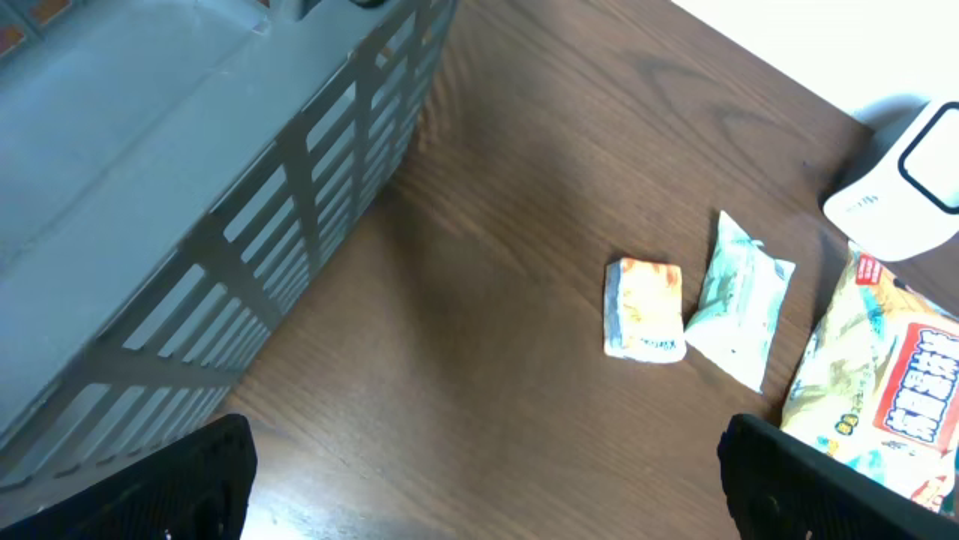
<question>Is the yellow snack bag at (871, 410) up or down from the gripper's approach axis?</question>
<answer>down</answer>
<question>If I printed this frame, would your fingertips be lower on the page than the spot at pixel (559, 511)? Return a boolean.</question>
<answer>false</answer>
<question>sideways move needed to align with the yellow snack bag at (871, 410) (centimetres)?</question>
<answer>28.0cm right</answer>
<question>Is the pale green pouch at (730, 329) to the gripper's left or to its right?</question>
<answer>right</answer>
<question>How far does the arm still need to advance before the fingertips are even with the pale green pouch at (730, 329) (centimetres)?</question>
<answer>~23.7cm</answer>
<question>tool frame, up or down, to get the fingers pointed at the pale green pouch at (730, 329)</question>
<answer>down</answer>
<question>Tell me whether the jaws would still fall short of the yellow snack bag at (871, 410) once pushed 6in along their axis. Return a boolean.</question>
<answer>true</answer>
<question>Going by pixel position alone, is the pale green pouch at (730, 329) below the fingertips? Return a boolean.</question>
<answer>false</answer>
